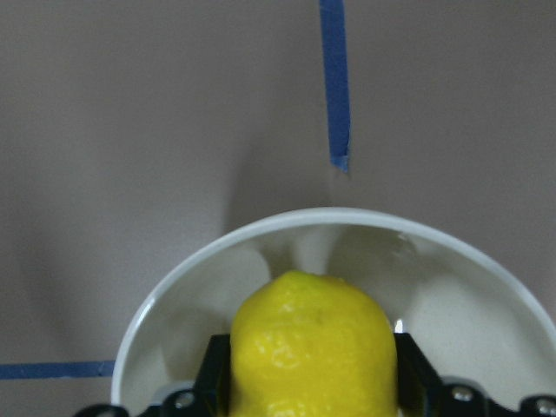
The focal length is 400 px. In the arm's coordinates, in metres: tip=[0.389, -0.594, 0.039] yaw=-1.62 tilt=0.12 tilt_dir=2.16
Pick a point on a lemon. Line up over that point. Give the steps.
Lemon: at (314, 347)
Spot straight below the gripper: (311, 308)
Gap right in the image ≈ 0.003 m
Gap up in the image ≈ 0.021 m (as if seen from straight overhead; perspective puts the point's pixel below the landing spot)
Image right, in the arm's axes = (cos(yaw), sin(yaw)) = (cos(-1.62), sin(-1.62)) = (-0.049, -0.999)
Image up, in the arm's axes = (-sin(yaw), cos(yaw)) = (0.999, -0.049)
Move = gap right * image right + gap up * image up = 0.003 * (-0.049, -0.999) + 0.021 * (0.999, -0.049) = (0.021, -0.004) m
Target = tip + move = (0.389, -0.594) + (0.021, -0.004) = (0.410, -0.598) m
Length of the move = sqrt(0.021^2 + (-0.004)^2) = 0.021 m
Lined up before moving (within 0.02 m)? 0.021 >= 0.02, so no
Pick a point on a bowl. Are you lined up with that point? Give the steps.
Bowl: at (481, 329)
Spot straight below the gripper: (311, 308)
Gap right in the image ≈ 0.067 m
Gap up in the image ≈ 0.009 m (as if seen from straight overhead; perspective puts the point's pixel below the landing spot)
Image right, in the arm's axes = (cos(yaw), sin(yaw)) = (cos(-1.62), sin(-1.62)) = (-0.049, -0.999)
Image up, in the arm's axes = (-sin(yaw), cos(yaw)) = (0.999, -0.049)
Move = gap right * image right + gap up * image up = 0.067 * (-0.049, -0.999) + 0.009 * (0.999, -0.049) = (0.006, -0.067) m
Target = tip + move = (0.389, -0.594) + (0.006, -0.067) = (0.395, -0.661) m
Length of the move = sqrt(0.006^2 + (-0.067)^2) = 0.067 m
Lined up (within 0.02 m)? 0.067 >= 0.02, so no
